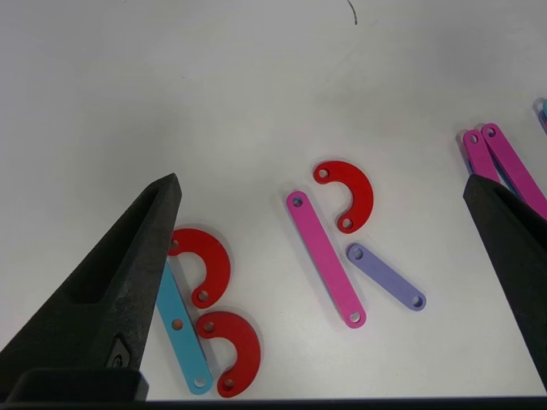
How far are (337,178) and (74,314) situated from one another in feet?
0.934

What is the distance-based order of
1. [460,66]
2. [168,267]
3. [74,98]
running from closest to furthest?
1. [168,267]
2. [74,98]
3. [460,66]

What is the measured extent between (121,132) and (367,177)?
22.8 cm

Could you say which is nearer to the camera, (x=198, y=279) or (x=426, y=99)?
(x=198, y=279)

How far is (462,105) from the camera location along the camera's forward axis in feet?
1.171

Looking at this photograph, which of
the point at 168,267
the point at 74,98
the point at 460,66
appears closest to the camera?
the point at 168,267

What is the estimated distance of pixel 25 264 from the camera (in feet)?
1.047

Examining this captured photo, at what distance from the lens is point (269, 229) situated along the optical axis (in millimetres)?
333

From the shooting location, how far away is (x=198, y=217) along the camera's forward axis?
33.1 cm

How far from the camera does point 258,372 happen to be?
1.051 feet

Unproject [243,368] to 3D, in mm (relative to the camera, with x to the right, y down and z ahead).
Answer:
(-25, 138, 313)

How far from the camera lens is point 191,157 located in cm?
33.6

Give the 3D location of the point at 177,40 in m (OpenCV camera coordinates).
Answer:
(-0.089, -0.154, 0.347)

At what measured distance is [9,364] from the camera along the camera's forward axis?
6.7 cm

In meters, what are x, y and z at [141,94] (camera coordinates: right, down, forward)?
(-0.120, -0.100, 0.340)

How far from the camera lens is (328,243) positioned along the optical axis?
323 mm

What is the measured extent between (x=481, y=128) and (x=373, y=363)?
0.252 m

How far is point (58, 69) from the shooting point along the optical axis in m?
0.339

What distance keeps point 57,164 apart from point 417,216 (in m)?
0.329

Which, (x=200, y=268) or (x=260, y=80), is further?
(x=260, y=80)

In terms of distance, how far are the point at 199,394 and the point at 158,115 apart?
243 mm

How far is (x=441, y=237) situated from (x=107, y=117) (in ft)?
1.075
